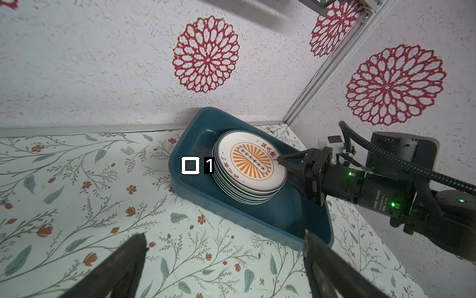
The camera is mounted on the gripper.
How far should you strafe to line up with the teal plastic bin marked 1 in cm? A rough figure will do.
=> I'd say 7cm to the left.
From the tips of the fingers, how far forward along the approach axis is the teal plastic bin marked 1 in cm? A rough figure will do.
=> Roughly 27cm ahead of the tips.
